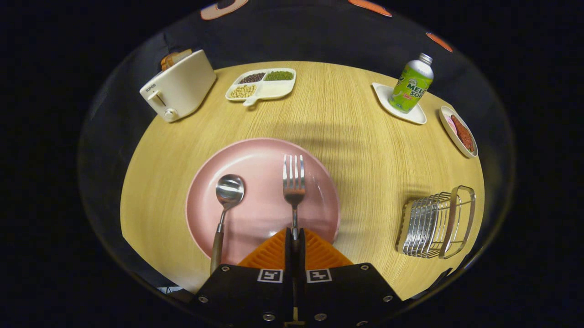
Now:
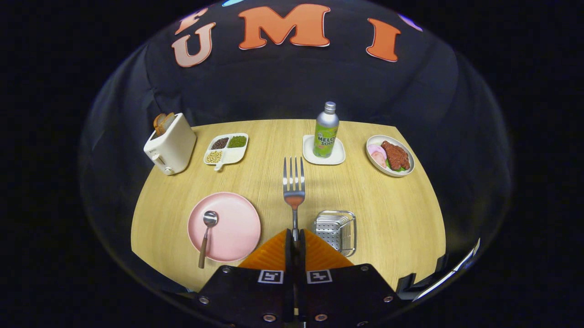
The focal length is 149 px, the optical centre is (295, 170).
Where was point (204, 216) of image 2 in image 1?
[220, 184]
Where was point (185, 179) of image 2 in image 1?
[194, 124]
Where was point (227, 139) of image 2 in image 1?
[263, 74]
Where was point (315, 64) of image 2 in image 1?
[379, 22]
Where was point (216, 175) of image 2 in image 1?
[244, 115]
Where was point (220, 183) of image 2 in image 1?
[251, 126]
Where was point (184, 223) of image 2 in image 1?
[183, 194]
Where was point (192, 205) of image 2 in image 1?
[199, 162]
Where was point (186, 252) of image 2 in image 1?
[186, 242]
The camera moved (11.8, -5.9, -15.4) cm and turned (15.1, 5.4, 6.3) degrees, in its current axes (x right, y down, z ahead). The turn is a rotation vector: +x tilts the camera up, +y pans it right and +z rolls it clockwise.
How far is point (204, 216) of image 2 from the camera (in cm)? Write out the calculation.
Match in image 1: (220, 184)
Lens distortion: too large to triangulate
Estimated depth: about 32.2 cm
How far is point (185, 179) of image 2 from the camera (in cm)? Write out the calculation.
Match in image 1: (194, 124)
Lens distortion: too large to triangulate
Estimated depth: about 42.1 cm
